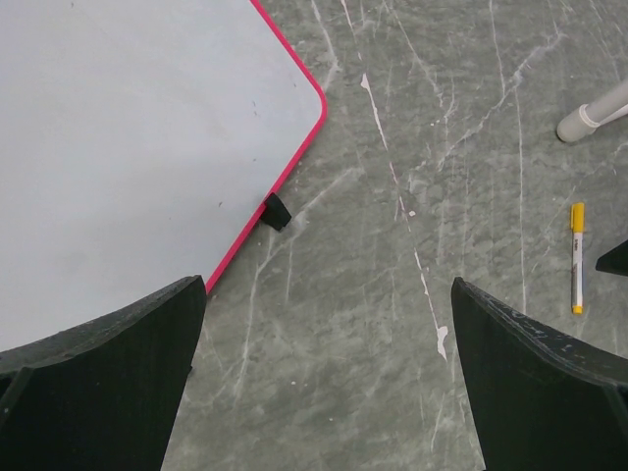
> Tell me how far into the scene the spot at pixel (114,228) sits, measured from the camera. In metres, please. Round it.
Approx. 0.30 m
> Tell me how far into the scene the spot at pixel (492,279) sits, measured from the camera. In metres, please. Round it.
Approx. 0.44 m
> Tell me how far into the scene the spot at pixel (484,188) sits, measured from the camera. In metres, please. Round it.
Approx. 0.48 m
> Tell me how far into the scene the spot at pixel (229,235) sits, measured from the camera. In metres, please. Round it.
Approx. 0.36 m
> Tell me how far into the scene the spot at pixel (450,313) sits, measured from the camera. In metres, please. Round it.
Approx. 0.42 m
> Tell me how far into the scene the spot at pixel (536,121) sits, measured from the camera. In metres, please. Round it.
Approx. 0.54 m
